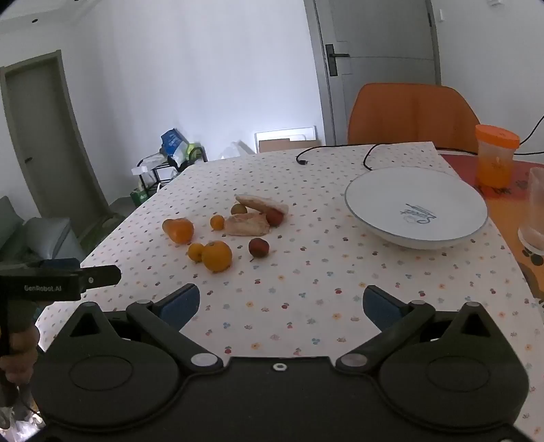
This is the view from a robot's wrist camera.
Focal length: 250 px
Any large orange in view? Yes.
Where along the depth axis is point (336, 91), counting from the camera? Measure in mm. ~1566mm.
Say the depth of point (468, 54). Measure in mm. ~833mm.
